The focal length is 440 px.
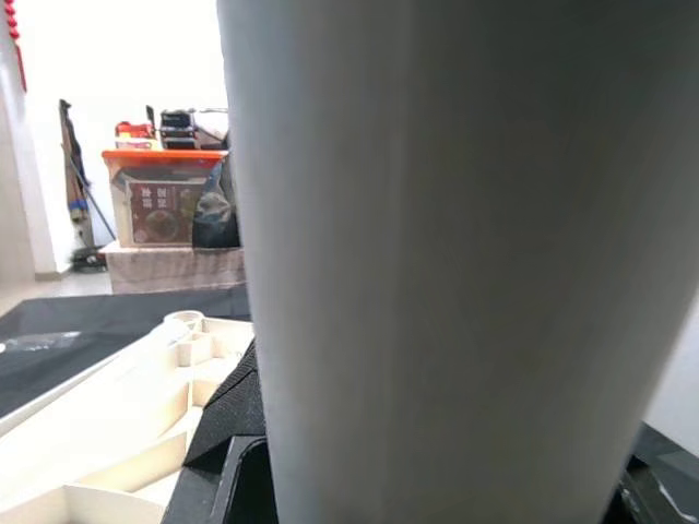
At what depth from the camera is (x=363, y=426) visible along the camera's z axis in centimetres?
5.1

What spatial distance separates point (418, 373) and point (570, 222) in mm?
21

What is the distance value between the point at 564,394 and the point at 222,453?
0.156ft

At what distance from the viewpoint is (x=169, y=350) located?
1.773 feet

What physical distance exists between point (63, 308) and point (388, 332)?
2.822ft

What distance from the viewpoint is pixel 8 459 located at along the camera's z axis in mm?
355

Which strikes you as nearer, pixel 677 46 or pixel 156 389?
pixel 677 46

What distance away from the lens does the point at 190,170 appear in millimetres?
1145

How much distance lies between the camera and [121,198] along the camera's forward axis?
115.2 cm

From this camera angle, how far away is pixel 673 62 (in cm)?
3.6

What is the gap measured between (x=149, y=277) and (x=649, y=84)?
124.6 centimetres

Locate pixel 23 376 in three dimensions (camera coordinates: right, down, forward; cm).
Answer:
(-39.0, 13.8, 52.4)

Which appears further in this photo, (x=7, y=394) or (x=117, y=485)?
(x=7, y=394)

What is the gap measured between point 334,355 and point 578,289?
26 millimetres

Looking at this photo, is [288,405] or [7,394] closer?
[288,405]

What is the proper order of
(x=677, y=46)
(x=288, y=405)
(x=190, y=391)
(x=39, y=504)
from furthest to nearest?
1. (x=190, y=391)
2. (x=39, y=504)
3. (x=288, y=405)
4. (x=677, y=46)

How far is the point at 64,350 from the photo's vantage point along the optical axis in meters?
0.590

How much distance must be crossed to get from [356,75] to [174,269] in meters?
1.217

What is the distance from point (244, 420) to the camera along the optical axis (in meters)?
0.068

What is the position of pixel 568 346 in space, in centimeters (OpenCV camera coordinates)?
(2.3, 0.9, 4.6)

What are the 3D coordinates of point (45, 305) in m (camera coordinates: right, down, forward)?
(-0.527, 0.078, 0.757)

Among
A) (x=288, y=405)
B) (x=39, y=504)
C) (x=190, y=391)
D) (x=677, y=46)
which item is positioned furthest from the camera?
(x=190, y=391)

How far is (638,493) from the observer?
62mm
